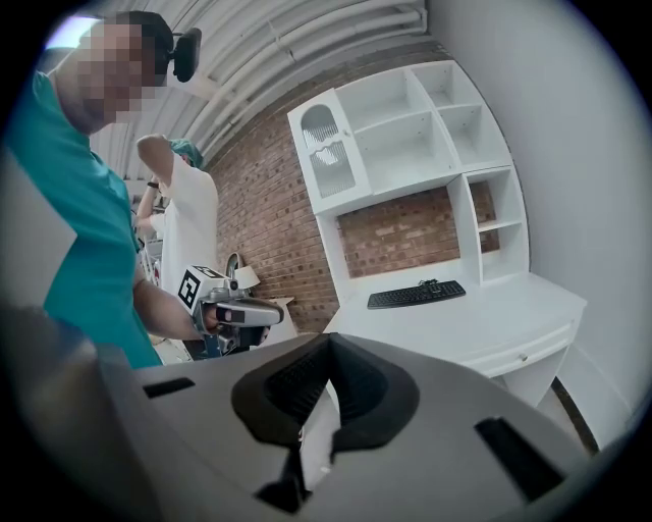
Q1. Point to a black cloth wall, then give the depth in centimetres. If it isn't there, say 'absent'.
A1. absent

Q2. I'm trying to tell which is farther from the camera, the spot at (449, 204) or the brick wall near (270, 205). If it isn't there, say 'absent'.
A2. brick wall near (270, 205)

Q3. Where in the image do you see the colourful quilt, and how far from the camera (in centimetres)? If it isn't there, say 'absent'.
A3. absent

